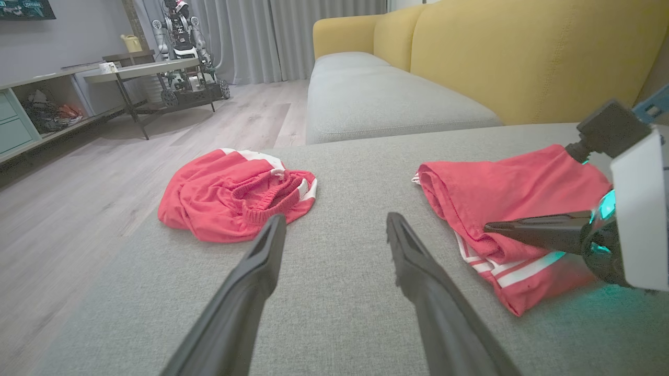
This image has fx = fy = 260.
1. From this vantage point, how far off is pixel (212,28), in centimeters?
approximately 323.6 cm
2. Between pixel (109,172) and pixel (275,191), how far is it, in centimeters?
approximately 161.9 cm
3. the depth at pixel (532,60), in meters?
approximately 0.634 m
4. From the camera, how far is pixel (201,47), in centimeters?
approximately 252.7 cm
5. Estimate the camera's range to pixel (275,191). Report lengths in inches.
approximately 12.3 in
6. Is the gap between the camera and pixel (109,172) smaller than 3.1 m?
yes
